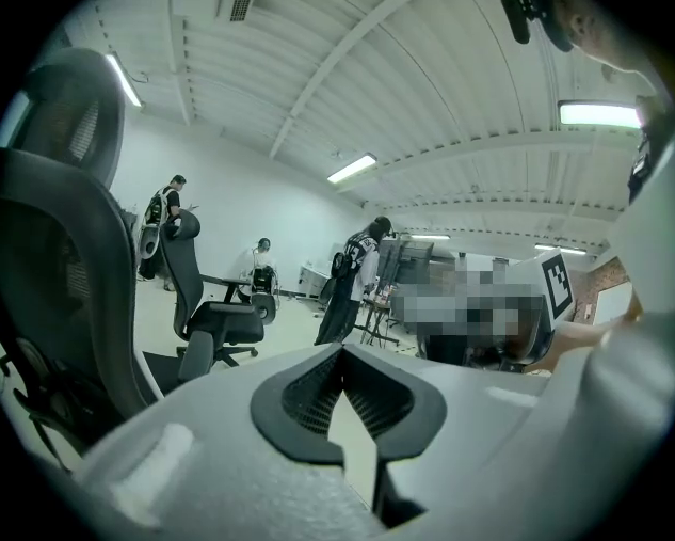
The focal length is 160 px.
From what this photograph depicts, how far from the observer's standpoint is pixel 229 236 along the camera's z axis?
270.5 centimetres

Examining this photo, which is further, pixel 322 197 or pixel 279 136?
pixel 322 197

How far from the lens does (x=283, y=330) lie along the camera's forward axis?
1.990 meters

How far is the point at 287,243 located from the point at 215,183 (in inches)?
73.74

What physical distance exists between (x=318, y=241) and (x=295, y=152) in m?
1.996

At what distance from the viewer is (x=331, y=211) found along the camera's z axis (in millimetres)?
3750

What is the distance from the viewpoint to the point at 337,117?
1.668m

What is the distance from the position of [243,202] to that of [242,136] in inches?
53.70

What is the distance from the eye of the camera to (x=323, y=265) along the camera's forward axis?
390.9 cm

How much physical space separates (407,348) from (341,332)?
5.529 feet

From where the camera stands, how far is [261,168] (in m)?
2.719

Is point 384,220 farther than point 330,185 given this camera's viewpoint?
No

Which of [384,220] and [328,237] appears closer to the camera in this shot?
[384,220]

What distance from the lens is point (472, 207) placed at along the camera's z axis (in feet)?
7.981

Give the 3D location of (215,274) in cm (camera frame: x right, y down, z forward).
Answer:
(-236.4, 10.3, 270.6)

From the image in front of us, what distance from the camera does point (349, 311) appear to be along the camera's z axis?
1.252 meters

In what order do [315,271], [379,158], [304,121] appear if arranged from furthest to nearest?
[315,271] > [379,158] > [304,121]

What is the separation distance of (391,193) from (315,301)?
3.083 metres

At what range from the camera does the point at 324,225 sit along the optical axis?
3735 millimetres

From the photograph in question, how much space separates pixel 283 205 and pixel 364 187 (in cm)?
190.1

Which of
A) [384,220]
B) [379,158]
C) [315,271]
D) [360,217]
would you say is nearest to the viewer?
[384,220]

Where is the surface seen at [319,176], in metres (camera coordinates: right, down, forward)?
(-0.428, -2.192, 3.403)

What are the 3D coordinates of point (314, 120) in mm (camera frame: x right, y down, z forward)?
(-347, -2179, 1783)
